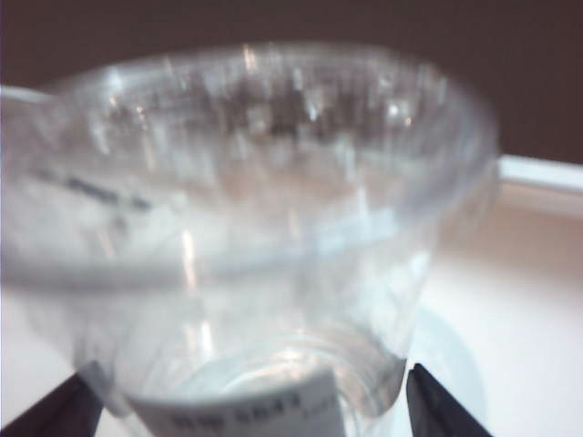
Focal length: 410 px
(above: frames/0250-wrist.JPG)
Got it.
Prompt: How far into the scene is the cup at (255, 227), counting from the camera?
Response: Roughly 26.6 centimeters.

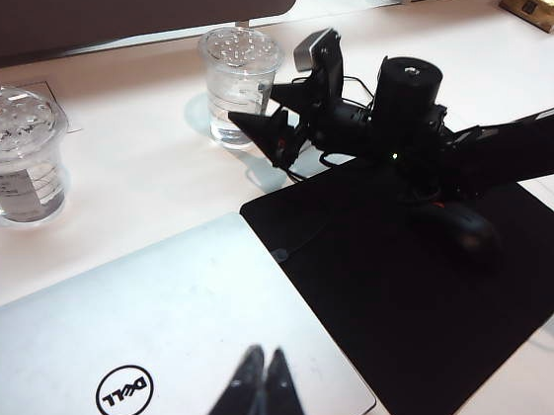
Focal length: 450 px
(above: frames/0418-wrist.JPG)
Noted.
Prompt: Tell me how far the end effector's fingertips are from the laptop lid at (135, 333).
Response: Around 31.6 centimeters, I'd say.

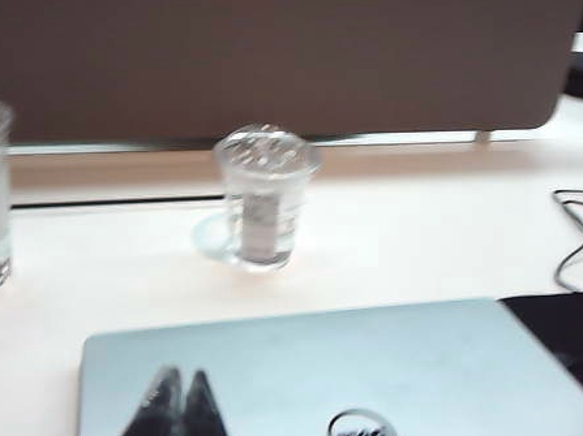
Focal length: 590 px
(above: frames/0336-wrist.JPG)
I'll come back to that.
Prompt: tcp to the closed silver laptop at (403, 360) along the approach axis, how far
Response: It's 22.9 centimeters.

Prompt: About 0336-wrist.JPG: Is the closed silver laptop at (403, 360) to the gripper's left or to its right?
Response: Right for the closed silver laptop at (403, 360).

